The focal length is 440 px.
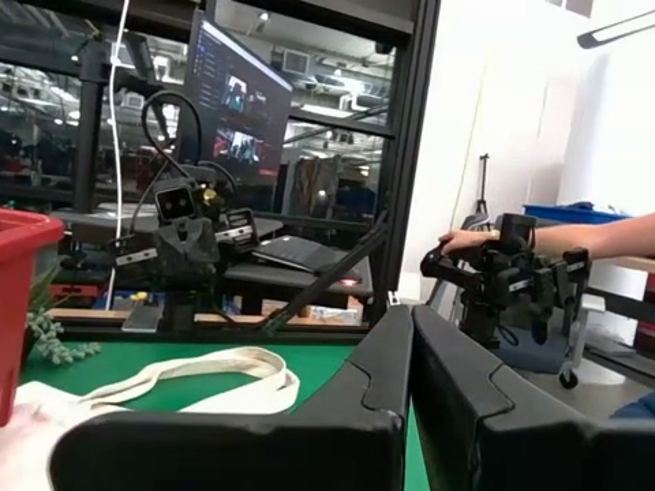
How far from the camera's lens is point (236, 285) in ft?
3.282

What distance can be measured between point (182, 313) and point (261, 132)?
2.532 feet

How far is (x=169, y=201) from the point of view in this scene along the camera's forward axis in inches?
23.61

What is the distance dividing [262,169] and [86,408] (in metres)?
1.024

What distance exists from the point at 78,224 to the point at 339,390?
1.091 metres

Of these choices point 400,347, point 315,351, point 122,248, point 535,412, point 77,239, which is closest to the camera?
point 535,412

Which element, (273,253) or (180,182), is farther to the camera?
(273,253)

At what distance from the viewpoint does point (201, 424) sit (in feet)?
0.117

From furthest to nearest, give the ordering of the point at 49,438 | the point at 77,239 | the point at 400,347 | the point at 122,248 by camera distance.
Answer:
the point at 77,239
the point at 122,248
the point at 49,438
the point at 400,347

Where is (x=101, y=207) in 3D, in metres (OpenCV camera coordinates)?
(-0.560, -0.093, 1.134)

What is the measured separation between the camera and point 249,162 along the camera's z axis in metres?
1.313

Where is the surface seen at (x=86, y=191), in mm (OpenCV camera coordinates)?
(-573, -129, 1088)

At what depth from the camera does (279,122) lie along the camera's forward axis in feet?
4.757

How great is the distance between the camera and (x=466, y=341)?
8.1 centimetres

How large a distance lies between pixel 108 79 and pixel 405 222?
74.8 centimetres

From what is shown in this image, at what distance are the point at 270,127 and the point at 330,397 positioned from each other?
4.613ft

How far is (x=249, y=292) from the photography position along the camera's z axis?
1000 millimetres

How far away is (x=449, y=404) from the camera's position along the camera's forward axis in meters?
0.069

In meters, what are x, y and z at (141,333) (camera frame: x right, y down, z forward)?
(-0.283, 0.134, 0.689)

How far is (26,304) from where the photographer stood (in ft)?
1.389

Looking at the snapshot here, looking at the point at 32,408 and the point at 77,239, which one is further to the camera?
the point at 77,239

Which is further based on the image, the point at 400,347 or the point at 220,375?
the point at 220,375

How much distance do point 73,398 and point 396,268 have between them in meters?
0.537
